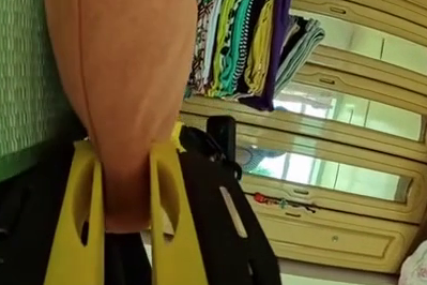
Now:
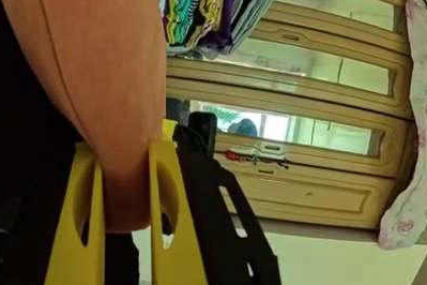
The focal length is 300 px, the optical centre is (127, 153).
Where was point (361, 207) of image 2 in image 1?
[383, 252]
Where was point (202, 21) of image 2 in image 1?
[246, 90]
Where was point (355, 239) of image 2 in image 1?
[376, 283]
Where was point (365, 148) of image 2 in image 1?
[392, 194]
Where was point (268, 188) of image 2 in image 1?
[294, 230]
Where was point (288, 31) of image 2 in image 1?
[324, 75]
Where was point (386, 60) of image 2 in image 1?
[420, 106]
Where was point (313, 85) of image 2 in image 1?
[345, 130]
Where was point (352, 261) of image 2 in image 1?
out of view
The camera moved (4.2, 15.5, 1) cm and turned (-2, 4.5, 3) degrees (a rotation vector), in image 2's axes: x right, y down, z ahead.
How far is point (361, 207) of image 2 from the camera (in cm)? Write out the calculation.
Same point in image 1: (383, 252)
Lens distortion: too large to triangulate
Depth ≈ 170.4 cm
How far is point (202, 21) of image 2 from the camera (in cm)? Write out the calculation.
Same point in image 1: (246, 90)
Lens distortion: too large to triangulate
Depth ≈ 79.9 cm
